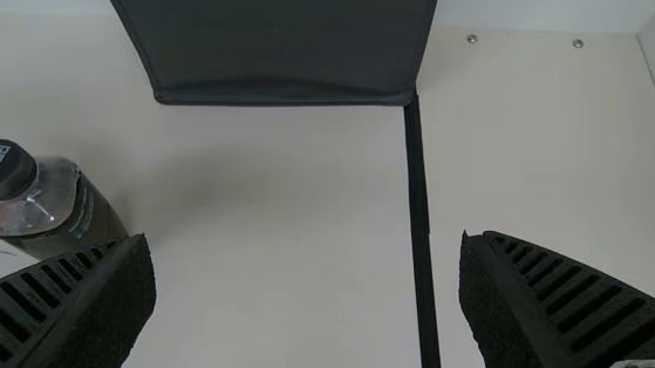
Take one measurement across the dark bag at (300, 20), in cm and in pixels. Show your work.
Actual size ≈ 28.8 cm
Opposite edges: (122, 20), (430, 20)
Apparent size = 430 - 122 = 308 px
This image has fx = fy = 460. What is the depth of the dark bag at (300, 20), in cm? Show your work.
Distance = focal length · actual size / apparent size = 460 · 28.8 / 308 = 43.0 cm
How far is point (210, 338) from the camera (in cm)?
41.6
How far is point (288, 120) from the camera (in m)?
0.521
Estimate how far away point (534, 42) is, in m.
0.591
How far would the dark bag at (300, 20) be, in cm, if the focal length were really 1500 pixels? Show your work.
Distance = focal length · actual size / apparent size = 1500 · 28.8 / 308 = 140.3 cm
